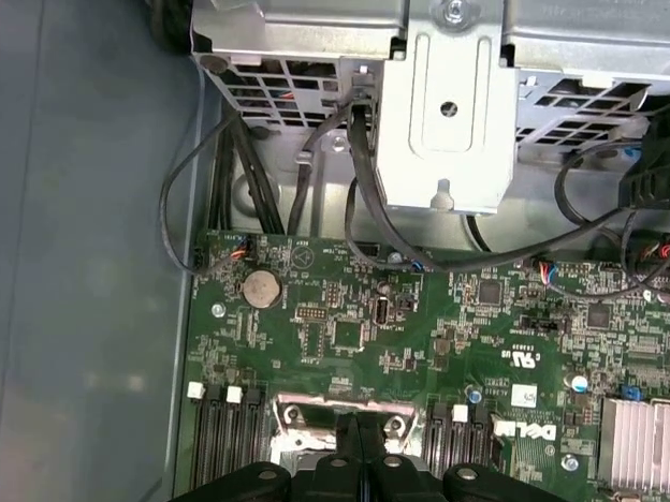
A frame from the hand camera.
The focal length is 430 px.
Estimate the distance from the camera to the spot at (419, 418).
22.7 centimetres.
Under 35 centimetres from the camera, the spot at (278, 231)?
Yes
depth of the spot at (304, 147)
Roughly 24.6 centimetres.
Could you check if the spot at (482, 30) is closer to the camera than 10 centimetres?
No
Between the spot at (135, 401) and the spot at (600, 186), what's closest to the camera?
The spot at (135, 401), I think.
Tell me the distance from the camera to the spot at (482, 26).
That's 15.2 centimetres.
The spot at (304, 147) from the spot at (482, 30), distance?
It's about 11.9 centimetres.
